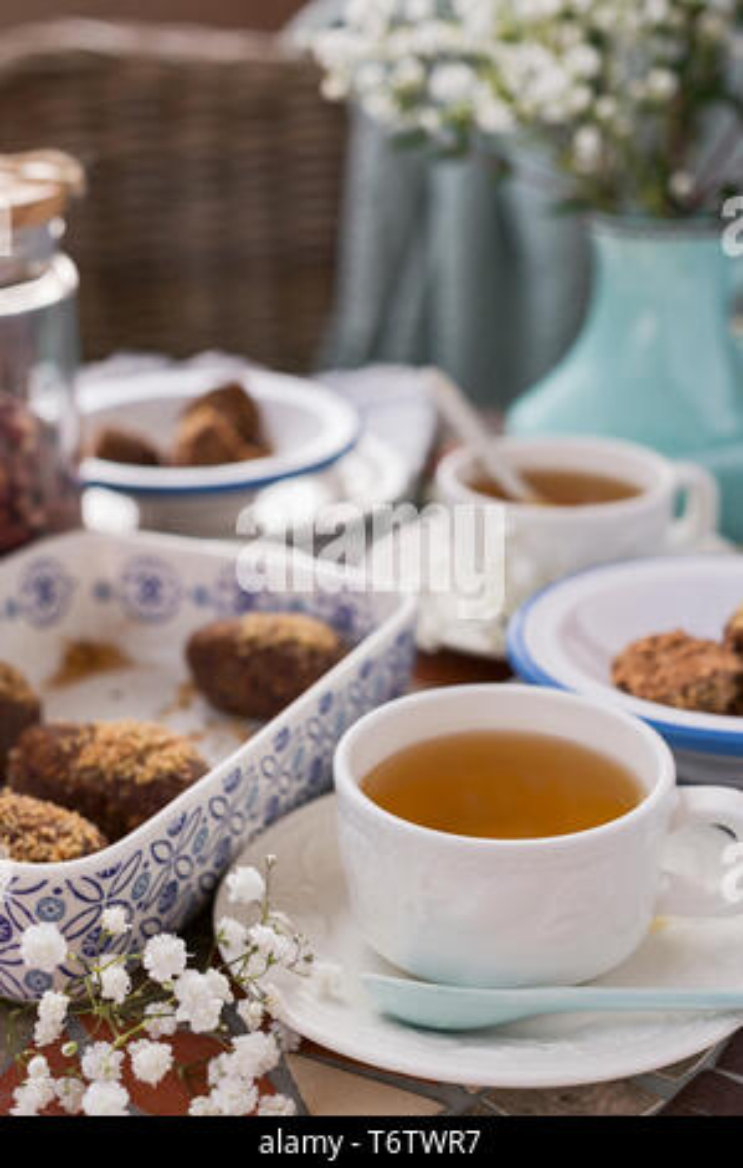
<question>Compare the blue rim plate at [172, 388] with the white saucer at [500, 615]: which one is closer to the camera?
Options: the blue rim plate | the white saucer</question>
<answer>the white saucer</answer>
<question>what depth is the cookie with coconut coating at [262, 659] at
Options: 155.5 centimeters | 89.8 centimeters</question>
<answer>89.8 centimeters</answer>
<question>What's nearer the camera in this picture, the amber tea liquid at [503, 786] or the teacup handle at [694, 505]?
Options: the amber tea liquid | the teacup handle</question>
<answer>the amber tea liquid</answer>
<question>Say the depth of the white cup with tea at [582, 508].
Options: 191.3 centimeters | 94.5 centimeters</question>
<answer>94.5 centimeters</answer>
